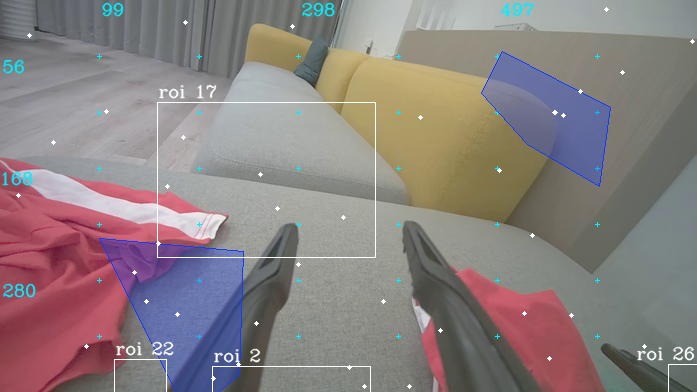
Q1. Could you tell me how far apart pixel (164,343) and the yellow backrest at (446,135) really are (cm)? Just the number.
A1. 73.3

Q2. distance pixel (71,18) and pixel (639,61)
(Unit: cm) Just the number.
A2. 443.3

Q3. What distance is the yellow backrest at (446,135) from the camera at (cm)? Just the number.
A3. 72.3

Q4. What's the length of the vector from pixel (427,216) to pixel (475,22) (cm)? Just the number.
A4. 157.4

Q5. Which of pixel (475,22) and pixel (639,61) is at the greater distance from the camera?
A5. pixel (475,22)

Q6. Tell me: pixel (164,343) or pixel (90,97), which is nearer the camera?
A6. pixel (164,343)

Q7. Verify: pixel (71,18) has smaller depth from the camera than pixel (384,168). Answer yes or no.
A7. no

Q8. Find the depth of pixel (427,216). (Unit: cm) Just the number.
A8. 51.6

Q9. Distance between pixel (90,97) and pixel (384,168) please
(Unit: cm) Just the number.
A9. 179.3

